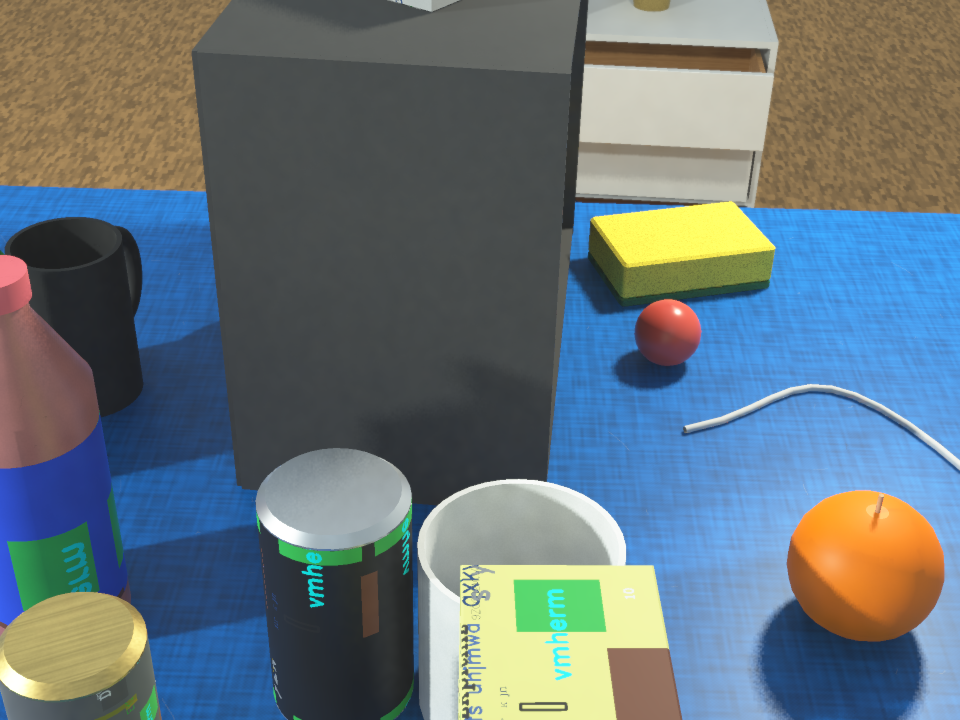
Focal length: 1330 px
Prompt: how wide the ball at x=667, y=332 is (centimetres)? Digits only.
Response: 4.2

